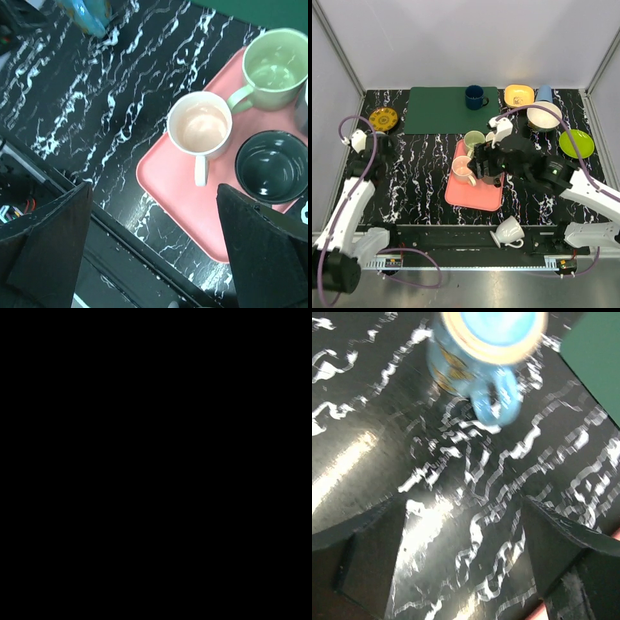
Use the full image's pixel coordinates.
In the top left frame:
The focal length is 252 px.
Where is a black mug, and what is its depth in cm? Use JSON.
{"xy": [275, 165], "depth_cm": 36.7}
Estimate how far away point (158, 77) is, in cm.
46.9
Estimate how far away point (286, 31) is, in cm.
32.2
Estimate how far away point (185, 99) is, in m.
0.351
